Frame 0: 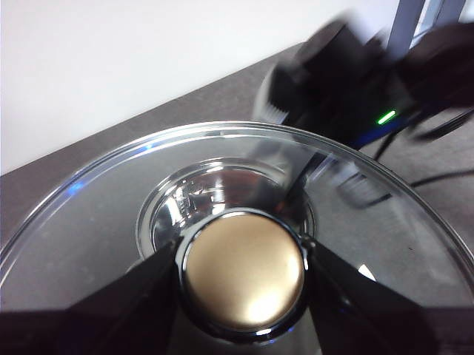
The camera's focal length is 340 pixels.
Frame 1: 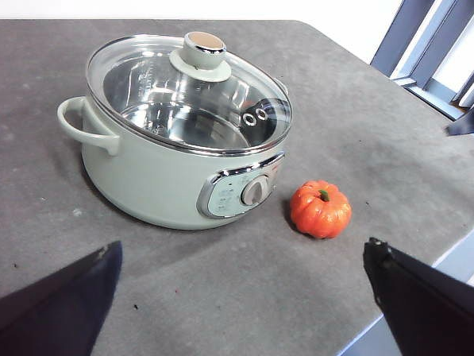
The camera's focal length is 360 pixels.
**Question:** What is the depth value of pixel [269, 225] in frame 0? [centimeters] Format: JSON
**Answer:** {"answer_cm": 11.0}

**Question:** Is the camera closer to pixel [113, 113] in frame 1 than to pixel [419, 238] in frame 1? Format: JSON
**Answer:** {"answer": true}

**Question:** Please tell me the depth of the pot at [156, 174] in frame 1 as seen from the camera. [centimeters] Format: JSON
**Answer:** {"answer_cm": 36.2}

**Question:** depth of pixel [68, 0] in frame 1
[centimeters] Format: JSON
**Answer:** {"answer_cm": 75.8}

